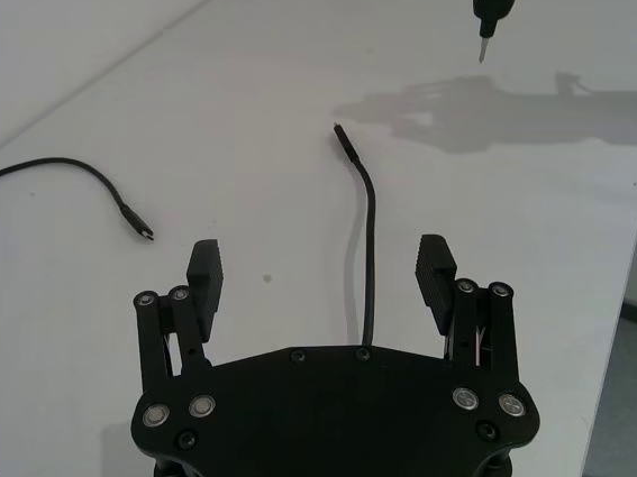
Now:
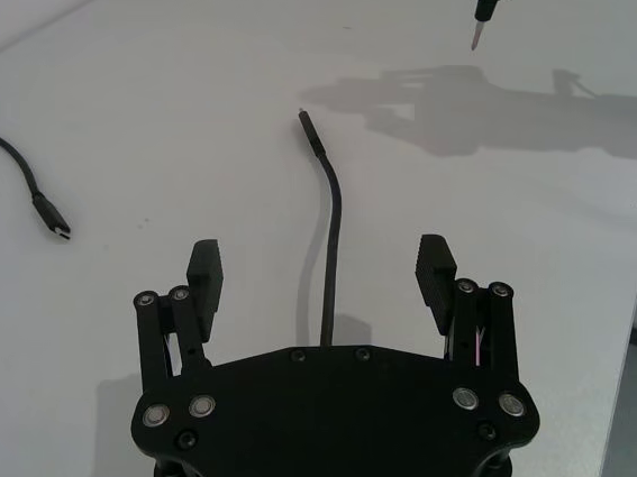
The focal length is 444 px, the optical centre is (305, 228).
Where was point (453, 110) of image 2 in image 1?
[467, 115]
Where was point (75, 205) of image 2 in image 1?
[155, 214]
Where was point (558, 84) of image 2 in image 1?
[561, 86]
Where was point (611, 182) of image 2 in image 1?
[609, 167]
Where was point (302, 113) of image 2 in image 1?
[337, 127]
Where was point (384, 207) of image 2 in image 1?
[412, 199]
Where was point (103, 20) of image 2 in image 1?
[158, 58]
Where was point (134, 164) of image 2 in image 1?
[199, 177]
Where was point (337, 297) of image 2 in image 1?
[376, 274]
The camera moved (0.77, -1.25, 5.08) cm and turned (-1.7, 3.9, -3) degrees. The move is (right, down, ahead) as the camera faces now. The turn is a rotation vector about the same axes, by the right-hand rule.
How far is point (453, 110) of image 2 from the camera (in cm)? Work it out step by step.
Same point in image 1: (467, 115)
Lens distortion: small
Corrected for the turn = (467, 115) rotated by (1.7, -3.9, 3) degrees = (441, 111)
Shift in x = 441 - 453 = -12 px
Pixels from centre = 441 - 305 = 136 px
Depth = (focal length * move right - pixels from centre * move ahead) / shift = (444 * 0.77 - 136 * 5.08) / (-12) = (341.88 - 690.88) / (-12) = -349 / (-12) = 29.1 cm
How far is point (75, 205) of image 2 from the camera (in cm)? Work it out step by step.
Same point in image 1: (155, 214)
Lens distortion: small
Corrected for the turn = (155, 214) rotated by (1.7, -3.9, 3) degrees = (122, 191)
Shift in x = 122 - 75 = 47 px
Pixels from centre = 122 - 305 = -183 px
Depth = (focal length * move right - pixels from centre * move ahead) / shift = (444 * 0.77 - (-183) * 5.08) / 47 = (341.88 - (-929.64)) / 47 = 1271.52 / 47 = 27.1 cm
